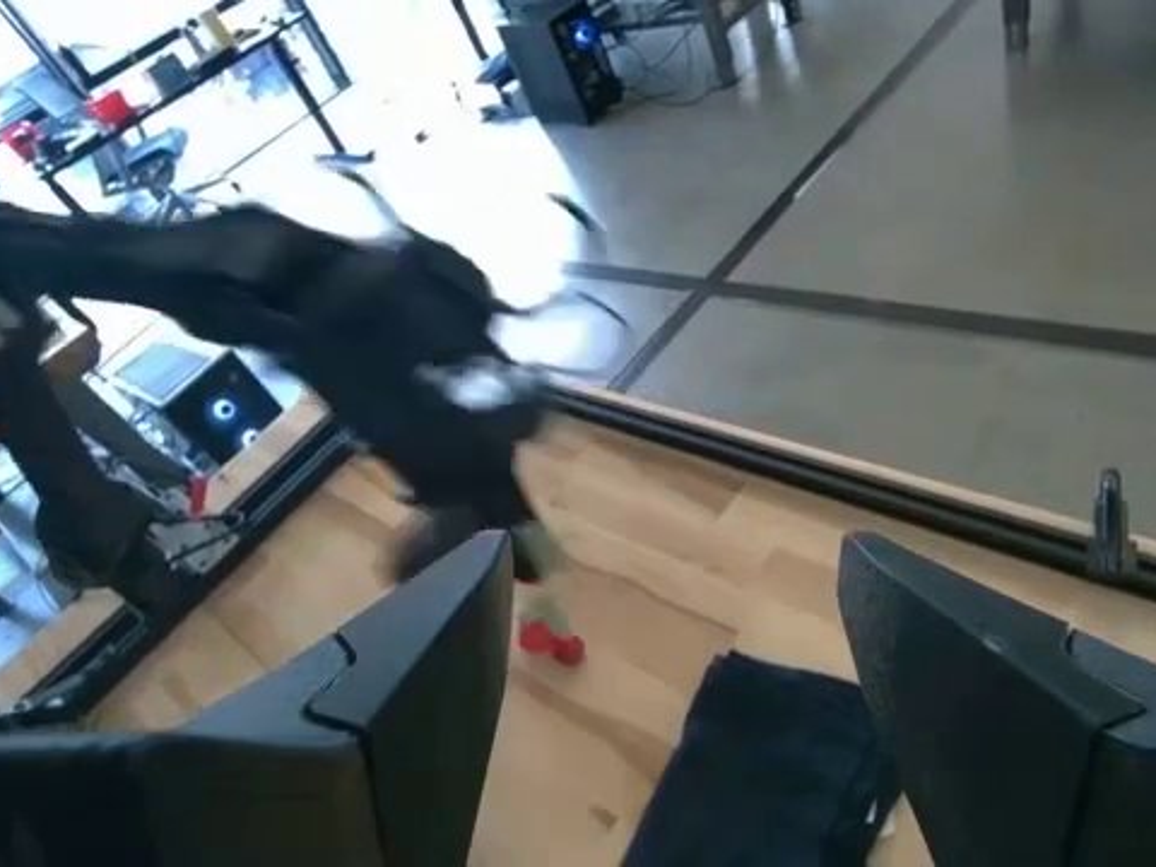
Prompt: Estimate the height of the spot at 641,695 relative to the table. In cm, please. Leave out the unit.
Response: 0.0

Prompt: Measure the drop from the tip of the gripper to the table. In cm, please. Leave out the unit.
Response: 39.6

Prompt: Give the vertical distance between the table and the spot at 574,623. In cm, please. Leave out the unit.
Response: 0.0

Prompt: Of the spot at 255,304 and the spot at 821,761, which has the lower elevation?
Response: spot at 821,761

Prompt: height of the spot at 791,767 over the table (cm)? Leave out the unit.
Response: 1.6

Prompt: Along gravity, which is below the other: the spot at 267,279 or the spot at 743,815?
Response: spot at 743,815

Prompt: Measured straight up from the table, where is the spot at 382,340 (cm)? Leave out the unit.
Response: 28.4

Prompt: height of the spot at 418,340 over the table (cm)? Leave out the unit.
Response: 28.0

